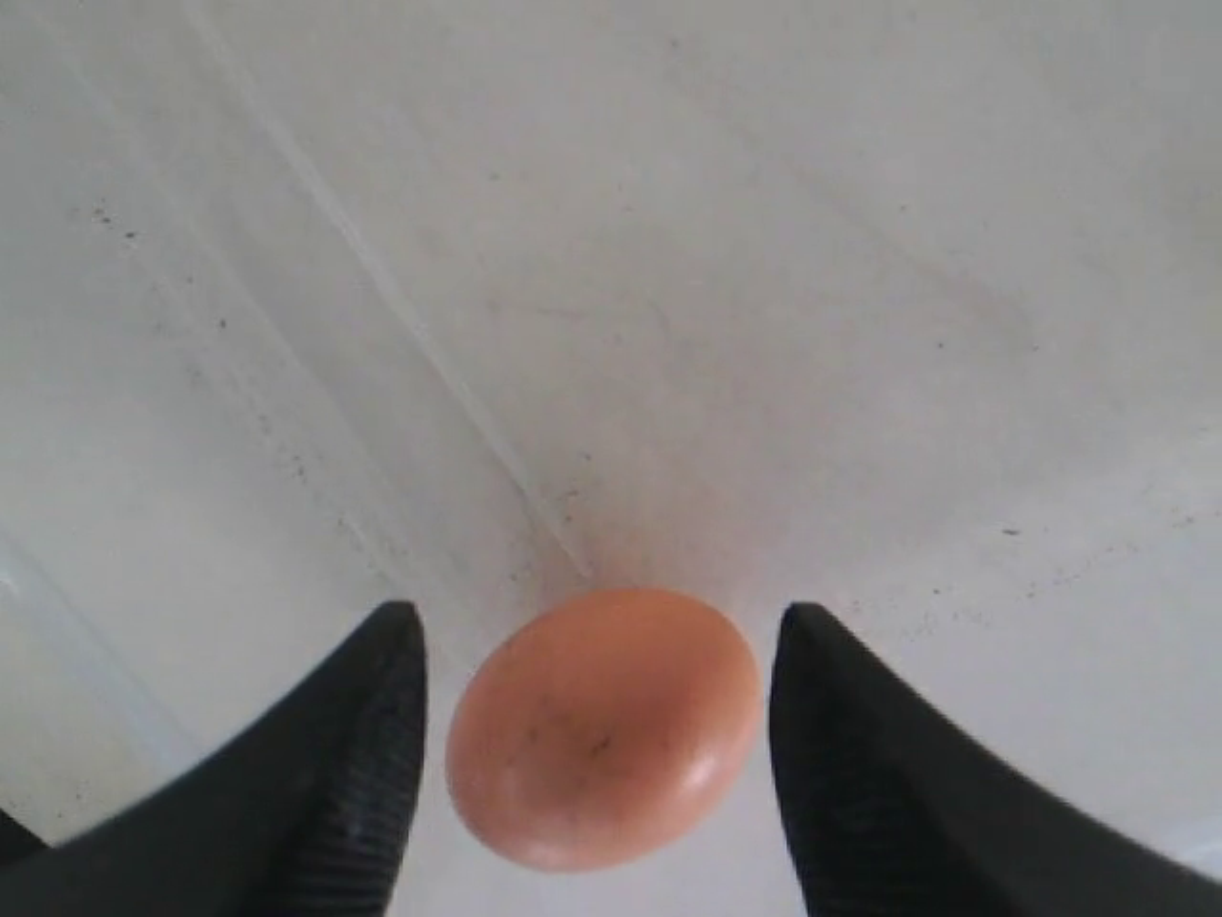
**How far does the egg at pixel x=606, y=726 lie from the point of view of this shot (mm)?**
~140 mm.

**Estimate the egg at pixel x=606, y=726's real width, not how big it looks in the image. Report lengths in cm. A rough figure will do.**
~5 cm.

